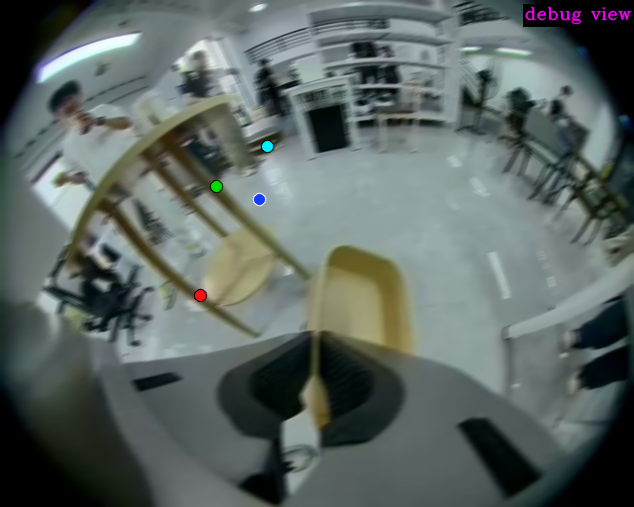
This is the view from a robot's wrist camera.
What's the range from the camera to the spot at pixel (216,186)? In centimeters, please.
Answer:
28.8
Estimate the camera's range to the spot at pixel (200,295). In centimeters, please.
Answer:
41.1
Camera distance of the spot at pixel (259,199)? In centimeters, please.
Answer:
131.0
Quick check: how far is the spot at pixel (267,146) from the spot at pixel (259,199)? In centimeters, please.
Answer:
162.3
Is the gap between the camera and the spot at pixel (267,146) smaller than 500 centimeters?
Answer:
Yes.
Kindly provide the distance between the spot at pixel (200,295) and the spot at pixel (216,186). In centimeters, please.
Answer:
35.0
